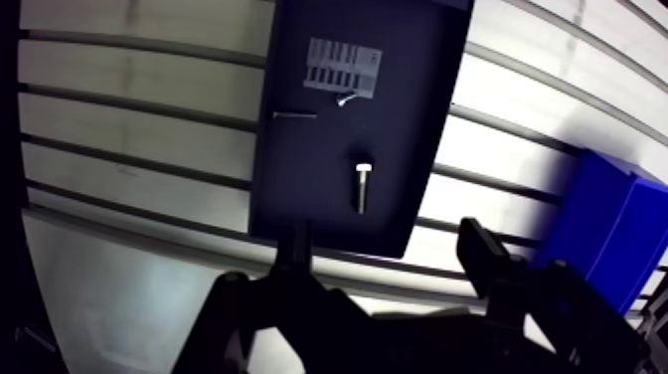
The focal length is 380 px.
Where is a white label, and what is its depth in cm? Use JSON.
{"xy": [342, 66], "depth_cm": 25.7}
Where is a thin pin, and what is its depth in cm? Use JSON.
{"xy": [294, 114], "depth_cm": 26.8}
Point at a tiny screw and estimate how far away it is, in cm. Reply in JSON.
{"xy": [346, 98], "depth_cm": 26.3}
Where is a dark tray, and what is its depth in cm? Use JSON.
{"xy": [403, 149], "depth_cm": 28.5}
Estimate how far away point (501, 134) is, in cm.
28.4
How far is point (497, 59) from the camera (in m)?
0.26
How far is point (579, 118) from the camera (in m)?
0.27
